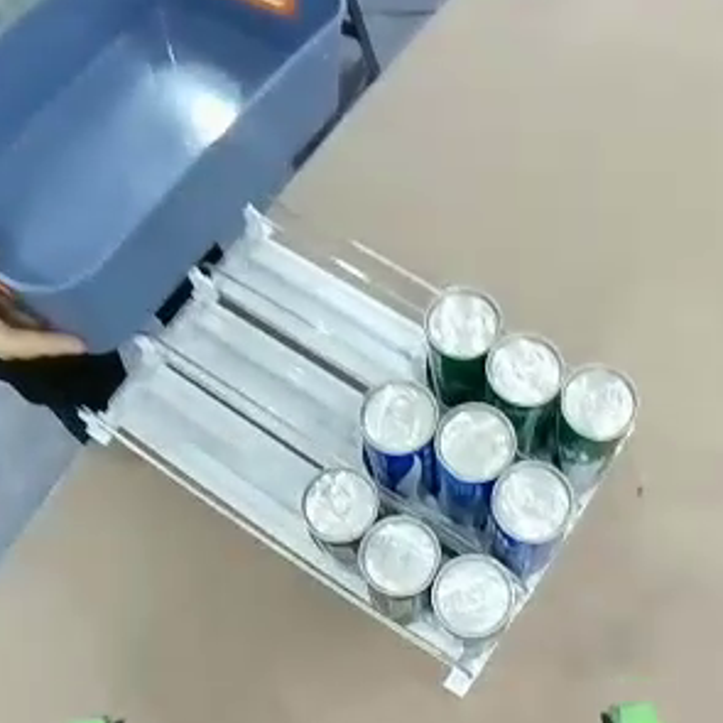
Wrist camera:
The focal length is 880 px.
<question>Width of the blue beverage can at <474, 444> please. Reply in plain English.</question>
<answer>1.7 inches wide.</answer>
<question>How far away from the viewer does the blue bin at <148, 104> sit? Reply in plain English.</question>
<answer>That's 23.3 inches.</answer>
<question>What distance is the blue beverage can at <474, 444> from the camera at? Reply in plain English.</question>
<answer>Roughly 21.9 inches.</answer>
